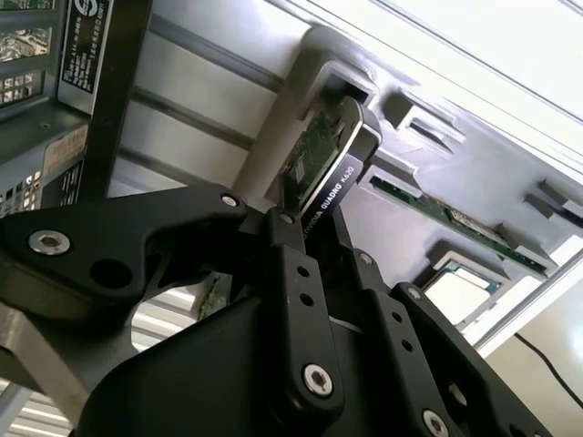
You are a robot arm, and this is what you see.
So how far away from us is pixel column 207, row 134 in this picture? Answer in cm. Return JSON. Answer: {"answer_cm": 21.6}
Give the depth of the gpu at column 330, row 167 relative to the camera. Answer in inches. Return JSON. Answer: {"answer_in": 5.3}
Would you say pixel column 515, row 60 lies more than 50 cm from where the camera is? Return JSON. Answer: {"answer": false}
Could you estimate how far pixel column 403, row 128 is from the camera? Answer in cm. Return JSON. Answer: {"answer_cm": 18.2}
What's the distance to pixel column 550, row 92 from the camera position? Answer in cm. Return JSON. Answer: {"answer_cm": 20.1}
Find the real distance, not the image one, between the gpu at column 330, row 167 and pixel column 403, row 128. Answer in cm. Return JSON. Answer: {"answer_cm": 7.0}
